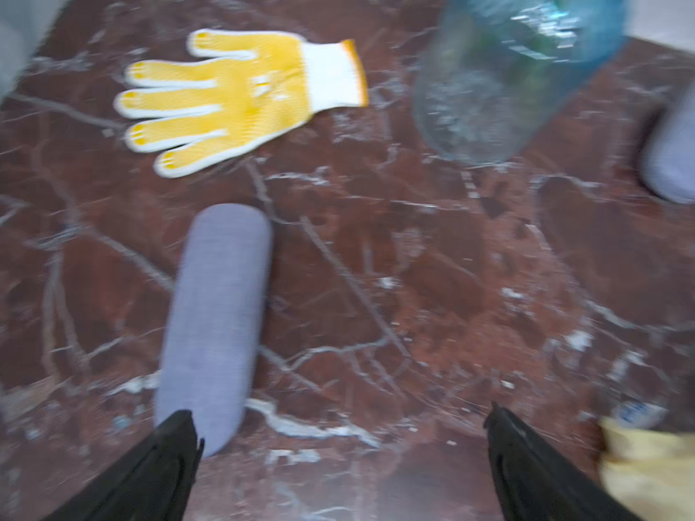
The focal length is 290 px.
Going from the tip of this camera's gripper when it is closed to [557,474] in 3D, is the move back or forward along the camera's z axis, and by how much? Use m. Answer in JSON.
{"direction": "back", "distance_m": 0.027}

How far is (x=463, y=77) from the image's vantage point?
0.23 meters

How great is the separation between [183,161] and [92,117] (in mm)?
98

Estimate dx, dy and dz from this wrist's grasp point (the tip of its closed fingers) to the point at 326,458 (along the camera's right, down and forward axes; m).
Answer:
(-0.013, 0.085, 0.118)

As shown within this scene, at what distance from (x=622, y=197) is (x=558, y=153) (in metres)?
0.07

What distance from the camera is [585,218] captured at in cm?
29.3

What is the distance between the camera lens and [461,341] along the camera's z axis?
0.811 feet

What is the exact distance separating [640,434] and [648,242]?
0.582 ft

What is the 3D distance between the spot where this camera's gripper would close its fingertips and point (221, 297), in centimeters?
13.5

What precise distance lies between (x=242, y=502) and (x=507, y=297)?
25.5 cm

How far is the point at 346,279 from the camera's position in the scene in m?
0.25

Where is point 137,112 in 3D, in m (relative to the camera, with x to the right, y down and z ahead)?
(-0.191, -0.126, 0.260)

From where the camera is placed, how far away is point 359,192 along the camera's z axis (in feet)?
0.90

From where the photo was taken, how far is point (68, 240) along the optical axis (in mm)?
232

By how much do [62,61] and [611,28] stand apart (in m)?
0.45

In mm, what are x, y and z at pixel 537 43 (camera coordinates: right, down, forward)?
(123, -131, 190)

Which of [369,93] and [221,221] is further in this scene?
[369,93]

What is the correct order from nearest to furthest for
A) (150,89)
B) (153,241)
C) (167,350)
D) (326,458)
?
(167,350) → (326,458) → (153,241) → (150,89)

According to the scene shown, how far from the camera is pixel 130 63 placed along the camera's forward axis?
0.28 meters

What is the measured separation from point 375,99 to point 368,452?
0.988 ft

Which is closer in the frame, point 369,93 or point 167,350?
point 167,350

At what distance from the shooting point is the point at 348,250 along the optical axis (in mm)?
257

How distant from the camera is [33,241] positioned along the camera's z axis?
228 mm

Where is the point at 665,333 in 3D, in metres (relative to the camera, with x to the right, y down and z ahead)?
(0.287, 0.061, 0.271)

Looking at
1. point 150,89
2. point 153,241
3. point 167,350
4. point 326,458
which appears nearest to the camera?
point 167,350

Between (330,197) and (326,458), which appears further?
(330,197)

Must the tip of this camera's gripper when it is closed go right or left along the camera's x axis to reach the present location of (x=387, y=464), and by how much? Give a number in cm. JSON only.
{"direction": "right", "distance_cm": 3.1}
